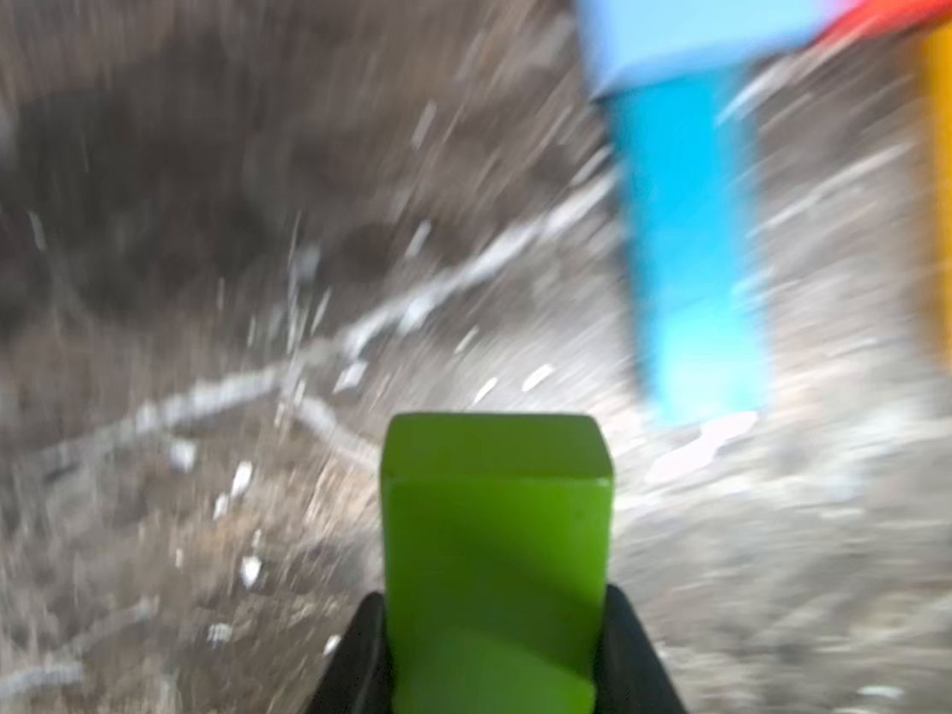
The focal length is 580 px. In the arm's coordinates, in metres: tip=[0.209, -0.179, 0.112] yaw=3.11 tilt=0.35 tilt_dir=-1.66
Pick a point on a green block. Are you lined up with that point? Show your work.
Green block: at (495, 518)
Going straight down, the gripper lands at: (479, 613)
Error right in the picture ≈ 0.001 m
Error up in the picture ≈ 0.026 m
Picture right, in the arm's axes = (cos(yaw), sin(yaw)) = (cos(3.11), sin(3.11)) = (-1.000, 0.032)
Picture up, in the arm's axes = (-sin(yaw), cos(yaw)) = (-0.032, -1.000)
Move = error right × picture right + error up × picture up = 0.001 × (-1.000, 0.032) + 0.026 × (-0.032, -1.000) = (-0.002, -0.026) m
Goal = tip + move = (0.209, -0.179) + (-0.002, -0.026) = (0.207, -0.205) m
Distance to move = √((-0.002)² + (-0.026)²) = 0.026 m
Lined up (within 0.02 m)? 0.026 ≥ 0.02, so no
